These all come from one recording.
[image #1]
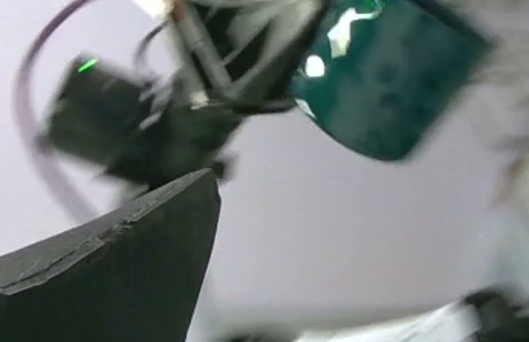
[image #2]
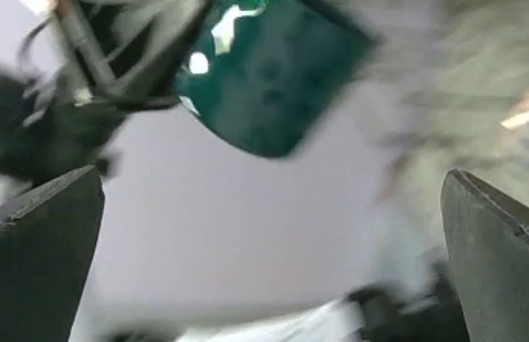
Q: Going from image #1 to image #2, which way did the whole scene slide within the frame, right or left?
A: Left.
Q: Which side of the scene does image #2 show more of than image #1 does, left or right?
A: Right.
